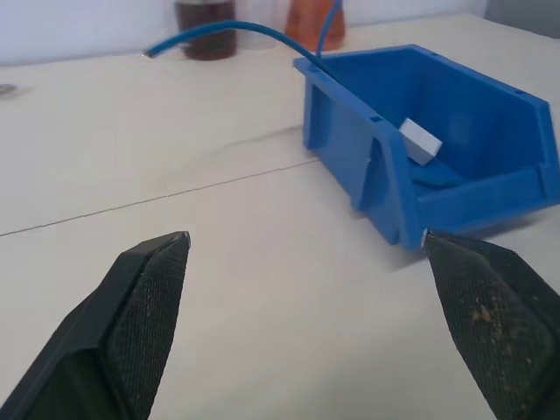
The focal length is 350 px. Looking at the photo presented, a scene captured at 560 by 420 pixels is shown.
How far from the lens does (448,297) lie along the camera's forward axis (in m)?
0.088

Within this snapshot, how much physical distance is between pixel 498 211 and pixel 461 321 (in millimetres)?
165

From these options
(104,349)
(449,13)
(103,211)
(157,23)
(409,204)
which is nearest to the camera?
(104,349)

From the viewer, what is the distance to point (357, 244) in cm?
24.3

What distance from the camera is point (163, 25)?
530mm

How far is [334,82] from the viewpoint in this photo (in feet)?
0.820

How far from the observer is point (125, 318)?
2.47 inches

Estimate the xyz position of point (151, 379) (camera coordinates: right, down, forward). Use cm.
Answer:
(-2.7, 3.6, 7.3)

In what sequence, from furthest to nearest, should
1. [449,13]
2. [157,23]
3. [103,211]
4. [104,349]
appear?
[449,13], [157,23], [103,211], [104,349]

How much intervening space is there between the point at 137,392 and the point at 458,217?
0.646ft

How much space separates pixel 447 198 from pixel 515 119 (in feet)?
0.315

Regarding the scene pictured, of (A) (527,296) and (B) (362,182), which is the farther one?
(B) (362,182)

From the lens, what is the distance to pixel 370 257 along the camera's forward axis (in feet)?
0.769

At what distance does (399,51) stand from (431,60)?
1.19 inches

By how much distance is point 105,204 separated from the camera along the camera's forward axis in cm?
27.6

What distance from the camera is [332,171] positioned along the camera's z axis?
291 millimetres

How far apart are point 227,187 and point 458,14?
0.794 m

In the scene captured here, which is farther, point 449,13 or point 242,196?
point 449,13

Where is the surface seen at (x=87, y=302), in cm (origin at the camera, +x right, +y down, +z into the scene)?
(-3.6, 1.7, 6.5)

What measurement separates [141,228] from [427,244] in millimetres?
214

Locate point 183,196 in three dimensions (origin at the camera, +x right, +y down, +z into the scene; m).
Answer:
(-0.079, -0.012, 0.283)

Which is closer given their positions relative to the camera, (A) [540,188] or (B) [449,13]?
(A) [540,188]

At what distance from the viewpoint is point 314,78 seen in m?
0.259
